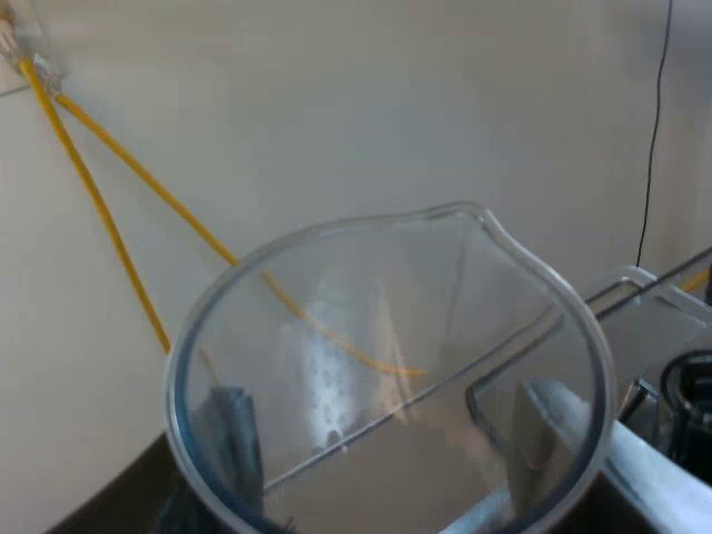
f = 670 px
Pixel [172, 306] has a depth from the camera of 926 millimetres.
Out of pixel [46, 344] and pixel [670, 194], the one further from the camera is pixel [670, 194].
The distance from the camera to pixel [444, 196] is 1037 millimetres.
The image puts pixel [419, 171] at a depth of 1012 millimetres.
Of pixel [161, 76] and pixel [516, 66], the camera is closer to pixel [161, 76].
